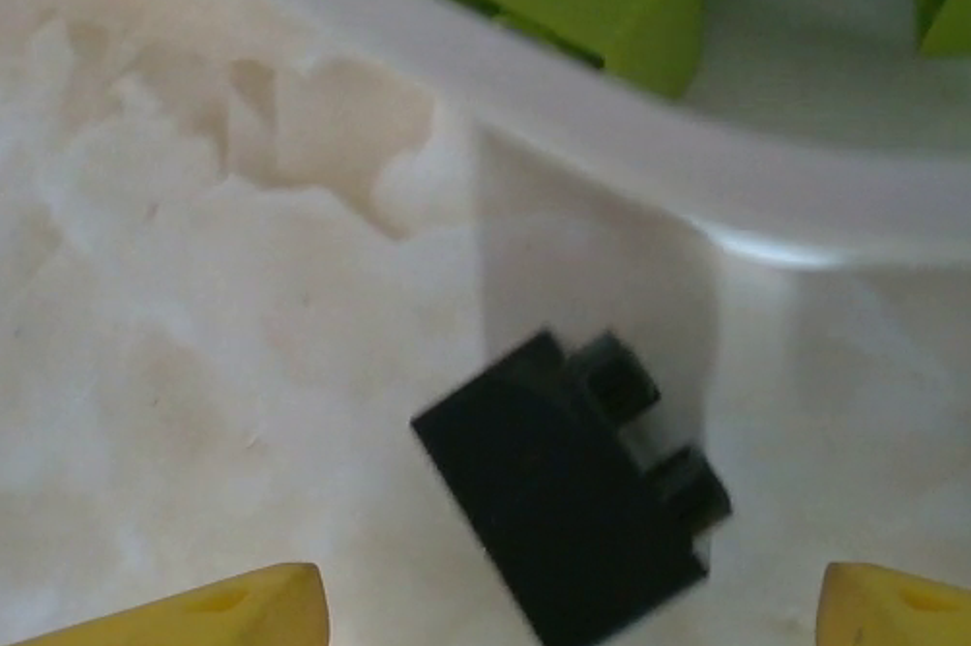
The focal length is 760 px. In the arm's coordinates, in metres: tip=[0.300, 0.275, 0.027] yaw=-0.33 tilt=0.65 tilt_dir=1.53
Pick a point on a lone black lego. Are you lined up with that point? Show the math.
Lone black lego: at (569, 492)
Where the gripper would land if lowered straight down: (574, 603)
Offset right in the image ≈ 0.003 m
Offset up in the image ≈ 0.014 m
Image right, in the arm's axes = (cos(yaw), sin(yaw)) = (cos(-0.33), sin(-0.33)) = (0.946, -0.324)
Image up, in the arm's axes = (-sin(yaw), cos(yaw)) = (0.324, 0.946)
Move = offset right × image right + offset up × image up = 0.003 × (0.946, -0.324) + 0.014 × (0.324, 0.946) = (0.007, 0.012) m
Target = tip + move = (0.300, 0.275) + (0.007, 0.012) = (0.307, 0.287) m
Distance to move = √(0.007² + 0.012²) = 0.014 m
Lined up (within 0.02 m)? 0.014 < 0.02, so yes
